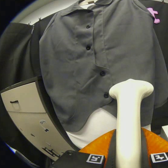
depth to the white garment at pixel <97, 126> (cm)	33.0
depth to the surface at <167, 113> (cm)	73.0
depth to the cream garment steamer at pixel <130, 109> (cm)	12.2
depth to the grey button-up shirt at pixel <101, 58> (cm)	28.3
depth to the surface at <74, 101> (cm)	34.5
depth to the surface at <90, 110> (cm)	33.9
